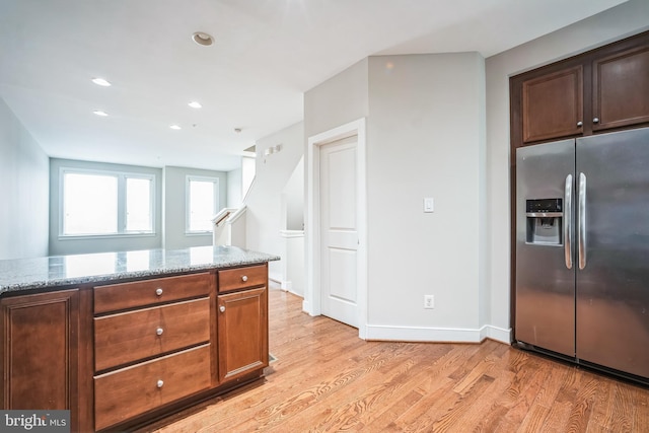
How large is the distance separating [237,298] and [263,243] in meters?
3.28

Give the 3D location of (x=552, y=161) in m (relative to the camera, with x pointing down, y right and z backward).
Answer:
(-0.43, 1.78, -2.25)

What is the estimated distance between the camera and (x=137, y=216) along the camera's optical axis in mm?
8344

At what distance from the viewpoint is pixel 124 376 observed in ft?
4.76

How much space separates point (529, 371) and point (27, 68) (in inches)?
200

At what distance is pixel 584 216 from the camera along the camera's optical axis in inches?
81.7

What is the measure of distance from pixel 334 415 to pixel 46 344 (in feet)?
4.78

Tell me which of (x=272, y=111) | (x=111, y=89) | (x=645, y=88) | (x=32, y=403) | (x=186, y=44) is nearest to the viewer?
(x=32, y=403)

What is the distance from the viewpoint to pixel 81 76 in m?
2.94

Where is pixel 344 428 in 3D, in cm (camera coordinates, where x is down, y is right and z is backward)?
(113, 11, -154)

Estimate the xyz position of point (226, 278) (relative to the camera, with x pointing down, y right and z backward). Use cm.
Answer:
(38, -61, -179)

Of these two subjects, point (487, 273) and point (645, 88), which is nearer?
point (645, 88)

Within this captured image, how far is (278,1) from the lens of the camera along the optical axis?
6.40 ft

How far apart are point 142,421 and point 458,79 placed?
11.0 feet

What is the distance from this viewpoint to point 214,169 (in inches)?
358

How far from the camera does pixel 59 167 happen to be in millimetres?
7188

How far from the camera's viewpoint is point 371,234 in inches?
107

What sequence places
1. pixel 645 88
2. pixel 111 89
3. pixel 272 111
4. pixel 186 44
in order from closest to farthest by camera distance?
pixel 645 88, pixel 186 44, pixel 111 89, pixel 272 111

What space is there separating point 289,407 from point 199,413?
1.69 ft

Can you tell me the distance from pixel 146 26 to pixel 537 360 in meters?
3.97

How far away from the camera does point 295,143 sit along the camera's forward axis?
4.47 metres

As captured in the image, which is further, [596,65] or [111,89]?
[111,89]

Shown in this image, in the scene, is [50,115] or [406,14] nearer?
[406,14]
